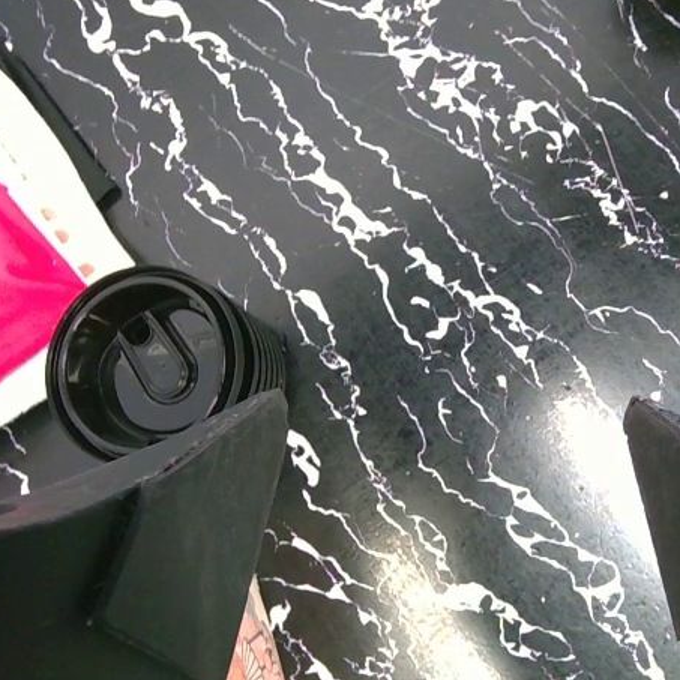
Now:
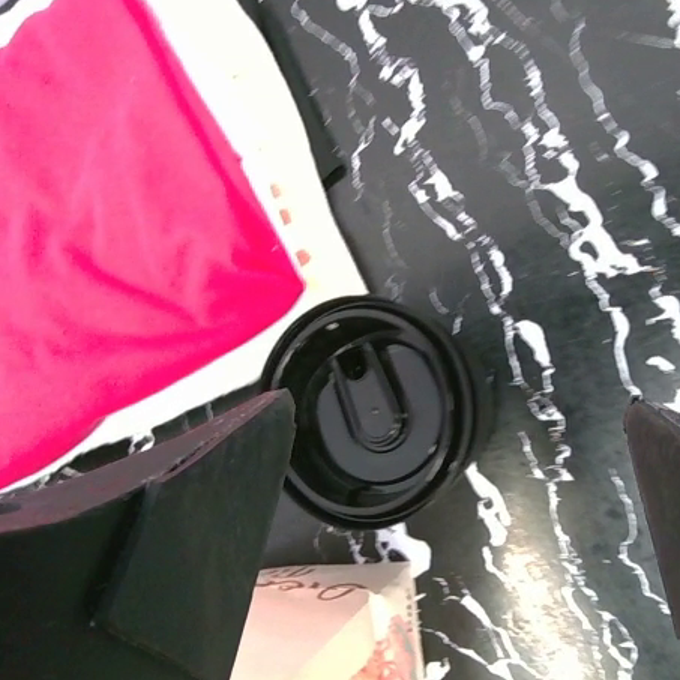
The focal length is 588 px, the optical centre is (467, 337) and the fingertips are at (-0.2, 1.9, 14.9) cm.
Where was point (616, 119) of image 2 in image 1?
[348, 118]
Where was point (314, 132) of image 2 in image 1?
[81, 160]
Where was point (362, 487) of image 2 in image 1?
[155, 437]
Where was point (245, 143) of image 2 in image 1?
[8, 174]
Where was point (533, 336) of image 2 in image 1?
[312, 302]
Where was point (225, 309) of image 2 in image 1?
[11, 324]
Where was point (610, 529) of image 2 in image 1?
[405, 445]
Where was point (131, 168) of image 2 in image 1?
out of view
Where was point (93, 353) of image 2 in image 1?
out of view
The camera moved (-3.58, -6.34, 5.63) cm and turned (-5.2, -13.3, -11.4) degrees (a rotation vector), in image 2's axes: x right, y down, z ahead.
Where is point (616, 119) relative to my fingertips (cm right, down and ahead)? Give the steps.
Same point in image 1: (348, 118)
Lens distortion: small
Corrected for the turn = (348, 118) rotated by (5.2, 13.3, 11.4) degrees = (535, 52)
Disparity in x = 535 - 616 = -81 px
Pixels from centre = 535 - 467 = 68 px
Depth = (focal length * move right - pixels from centre * move ahead) / disparity = (588 * (-3.58) - 68 * 5.63) / (-81) = (-2105.04 - 382.84) / (-81) = -2487.88 / (-81) = 30.7 cm
Right of the camera = (x - centre x) * depth / focal length = (616 - 467) * 30.7 / 588 = 7.8 cm
Down from the camera = (y - centre y) * depth / focal length = (119 - 337) * 30.7 / 588 = -11.4 cm
Offset = (right, down, depth) - fingertips = (7.8, -11.4, 30.7) - (-0.2, 1.9, 14.9) = (8.0, -13.3, 15.8) cm
Would closing now pinch that exact spot? no
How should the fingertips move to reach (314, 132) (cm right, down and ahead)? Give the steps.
Same point in image 1: (81, 160)
Lens distortion: small
Corrected for the turn = (81, 160) rotated by (5.2, 13.3, 11.4) degrees = (286, 67)
Disparity in y = 67 - 132 = -65 px
Pixels from centre = 67 - 337 = -270 px
Depth = (focal length * move down - pixels from centre * move ahead) / disparity = (588 * (-6.34) - (-270) * 5.63) / (-65) = (-3727.92 - (-1520.1)) / (-65) = -2207.82 / (-65) = 34.0 cm
Right of the camera = (x - centre x) * depth / focal length = (314 - 467) * 34.0 / 588 = -8.8 cm
Down from the camera = (y - centre y) * depth / focal length = (132 - 337) * 34.0 / 588 = -11.9 cm
Offset = (right, down, depth) - fingertips = (-8.8, -11.9, 34.0) - (-0.2, 1.9, 14.9) = (-8.6, -13.8, 19.1) cm
Would closing now pinch that exact spot? no
